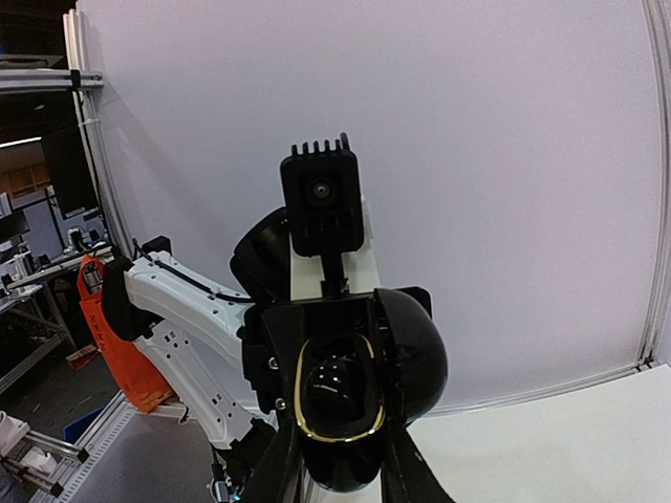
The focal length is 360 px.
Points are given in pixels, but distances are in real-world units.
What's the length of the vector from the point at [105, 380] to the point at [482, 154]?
2992 millimetres
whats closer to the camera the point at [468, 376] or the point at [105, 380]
the point at [468, 376]
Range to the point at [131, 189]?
592 millimetres
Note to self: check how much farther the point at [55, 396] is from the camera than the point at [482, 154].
1640 millimetres
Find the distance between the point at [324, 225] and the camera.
170 millimetres
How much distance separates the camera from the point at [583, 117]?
436 millimetres
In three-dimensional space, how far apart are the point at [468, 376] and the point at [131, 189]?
731 millimetres
